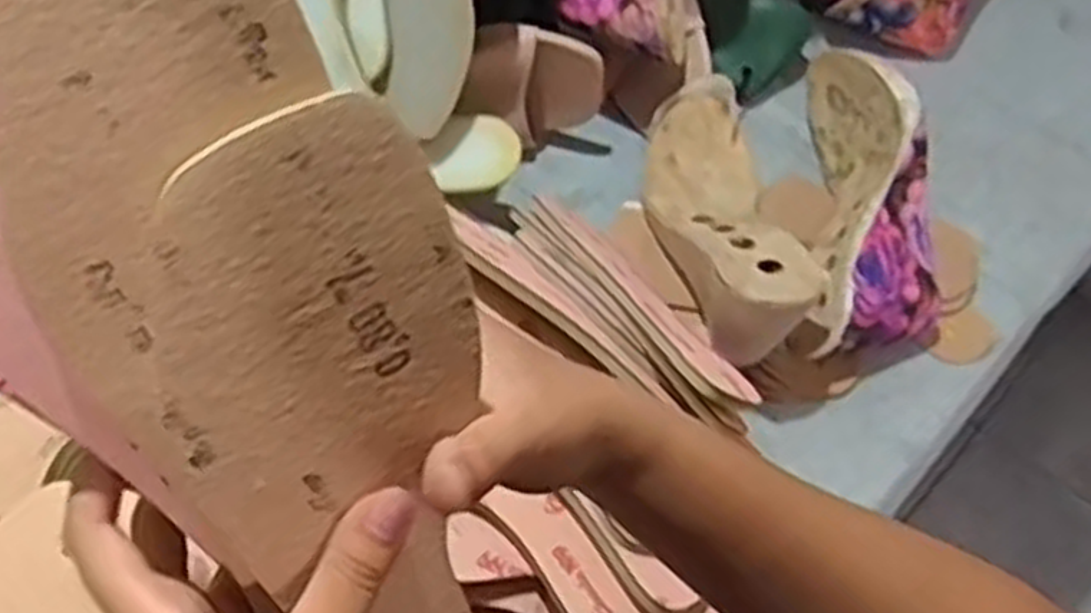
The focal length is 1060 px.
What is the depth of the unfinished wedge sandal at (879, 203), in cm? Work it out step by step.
Edges: (869, 55), (875, 344)
Physical size: about 19.6 cm
Apparent size = sqrt((875 - 869)^2 + (344 - 55)^2) = 289 px
Distance = focal length * physical size / apparent size = 1060 * 19.6 / 289 = 71.9 cm
